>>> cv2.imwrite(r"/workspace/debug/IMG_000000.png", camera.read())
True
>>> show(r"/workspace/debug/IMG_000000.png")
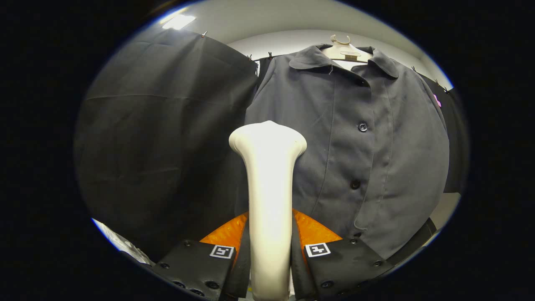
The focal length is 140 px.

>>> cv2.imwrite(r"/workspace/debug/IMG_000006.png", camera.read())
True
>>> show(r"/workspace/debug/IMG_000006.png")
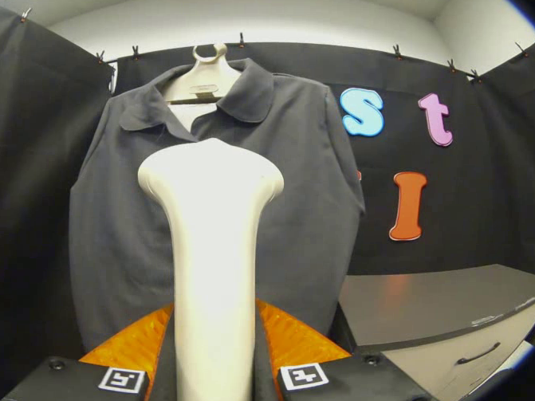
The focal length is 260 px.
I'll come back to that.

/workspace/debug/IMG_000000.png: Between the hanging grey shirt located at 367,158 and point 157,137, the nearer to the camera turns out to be the hanging grey shirt located at 367,158.
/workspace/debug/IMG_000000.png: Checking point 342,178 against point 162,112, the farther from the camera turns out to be point 162,112.
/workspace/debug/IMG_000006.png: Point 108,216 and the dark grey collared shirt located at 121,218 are 25 millimeters apart.
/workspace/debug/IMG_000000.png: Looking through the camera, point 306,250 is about 64 millimeters away.
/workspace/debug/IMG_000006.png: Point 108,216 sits 348 millimeters from the camera.
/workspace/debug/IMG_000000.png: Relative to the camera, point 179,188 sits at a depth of 543 millimeters.
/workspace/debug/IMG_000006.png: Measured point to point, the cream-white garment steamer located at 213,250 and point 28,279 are 891 millimeters apart.
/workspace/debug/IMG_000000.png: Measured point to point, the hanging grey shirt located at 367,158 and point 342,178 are 55 millimeters apart.
